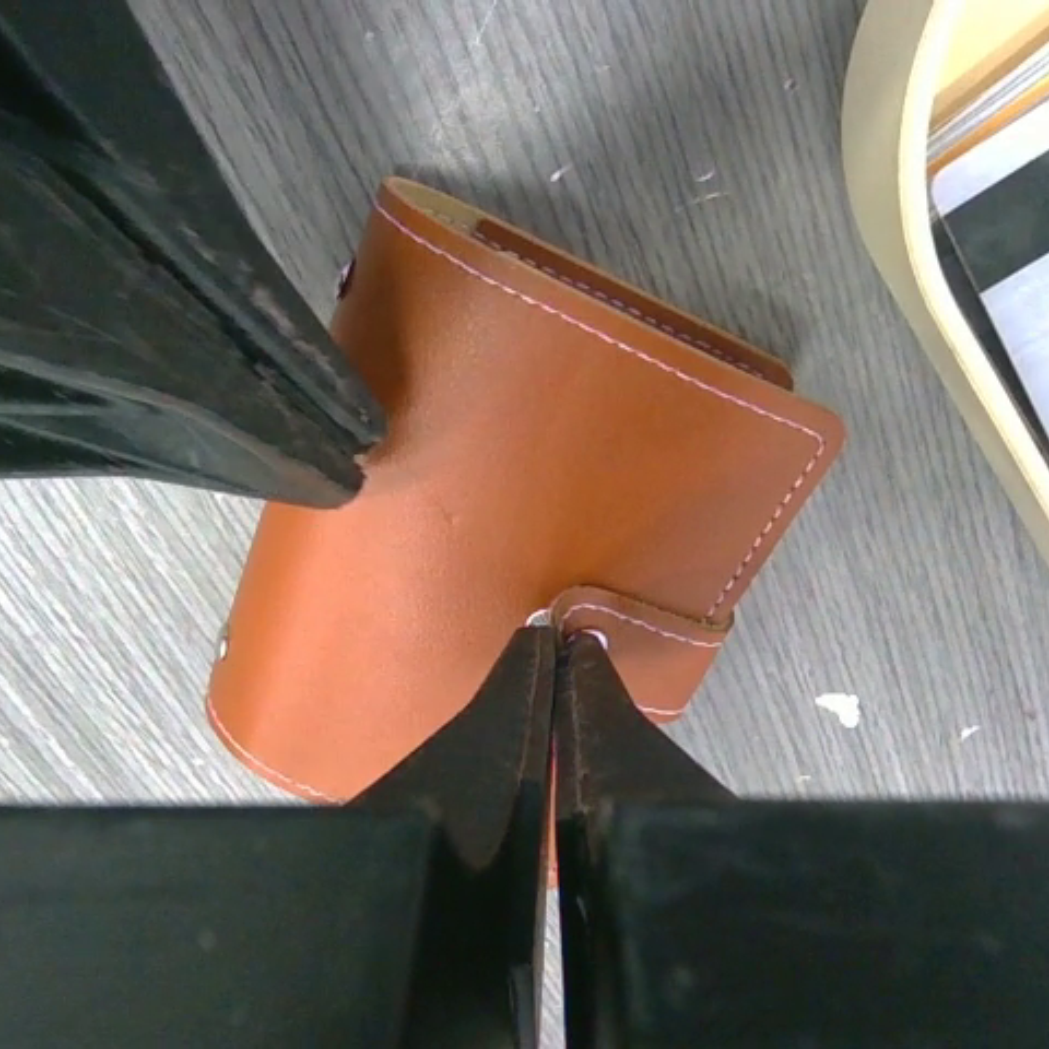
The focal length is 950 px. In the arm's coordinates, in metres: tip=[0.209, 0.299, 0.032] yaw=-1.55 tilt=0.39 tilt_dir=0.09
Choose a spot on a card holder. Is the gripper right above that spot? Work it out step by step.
Card holder: at (597, 464)
Where the gripper would land: (557, 559)
Error right in the picture ≈ 0.007 m
Error up in the picture ≈ 0.030 m
Picture right, in the arm's axes = (cos(yaw), sin(yaw)) = (cos(-1.55), sin(-1.55)) = (0.021, -1.000)
Picture up, in the arm's axes = (-sin(yaw), cos(yaw)) = (1.000, 0.021)
Move = error right · picture right + error up · picture up = 0.007 · (0.021, -1.000) + 0.030 · (1.000, 0.021) = (0.030, -0.006) m
New position = tip + move = (0.209, 0.299) + (0.030, -0.006) = (0.239, 0.293) m
Distance to move = √(0.030² + (-0.006)²) = 0.031 m
Lined up (within 0.02 m)? 0.031 ≥ 0.02, so no
